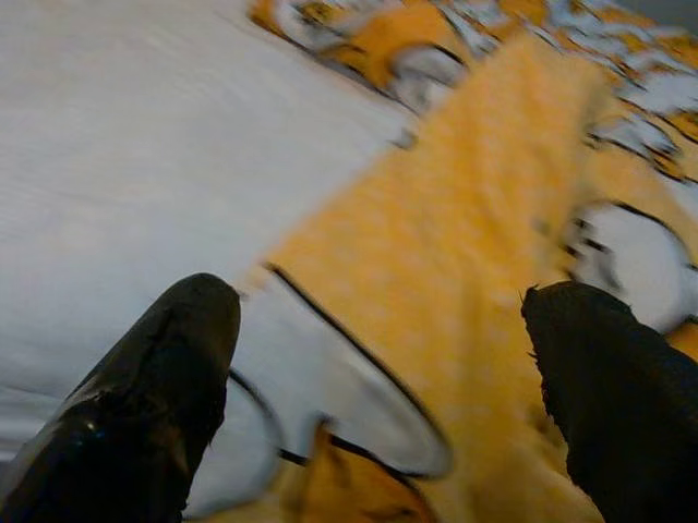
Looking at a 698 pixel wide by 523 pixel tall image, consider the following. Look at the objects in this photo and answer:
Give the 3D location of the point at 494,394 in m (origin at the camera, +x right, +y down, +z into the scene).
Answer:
(0.096, 0.089, 0.290)

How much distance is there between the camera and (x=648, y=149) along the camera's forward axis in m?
0.498

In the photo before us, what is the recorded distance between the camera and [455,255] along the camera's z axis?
0.322 metres

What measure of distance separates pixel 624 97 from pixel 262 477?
0.670 meters

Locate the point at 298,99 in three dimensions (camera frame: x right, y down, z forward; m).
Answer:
(-0.058, -0.185, 0.512)

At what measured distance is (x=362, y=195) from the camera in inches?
14.25

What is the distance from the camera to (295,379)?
29.0 centimetres

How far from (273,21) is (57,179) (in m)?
0.409

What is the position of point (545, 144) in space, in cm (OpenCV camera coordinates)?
(16.6, -9.7, 37.1)

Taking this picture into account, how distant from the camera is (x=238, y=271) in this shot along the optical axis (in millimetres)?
319

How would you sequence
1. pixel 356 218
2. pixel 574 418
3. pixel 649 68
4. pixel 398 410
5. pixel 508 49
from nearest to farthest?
1. pixel 574 418
2. pixel 398 410
3. pixel 356 218
4. pixel 508 49
5. pixel 649 68

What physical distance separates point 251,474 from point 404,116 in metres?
0.396

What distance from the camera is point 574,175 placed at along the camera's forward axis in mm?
359

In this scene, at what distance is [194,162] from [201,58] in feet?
0.784

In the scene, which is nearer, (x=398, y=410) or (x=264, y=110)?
(x=398, y=410)

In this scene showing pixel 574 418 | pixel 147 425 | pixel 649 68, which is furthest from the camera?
pixel 649 68

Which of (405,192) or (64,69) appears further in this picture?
(64,69)

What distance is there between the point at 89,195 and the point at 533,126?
375mm

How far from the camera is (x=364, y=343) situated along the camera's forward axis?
11.45 inches

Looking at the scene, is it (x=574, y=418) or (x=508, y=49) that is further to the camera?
(x=508, y=49)

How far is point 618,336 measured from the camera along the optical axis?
0.247ft

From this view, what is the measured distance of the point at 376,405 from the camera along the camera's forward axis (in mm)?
289
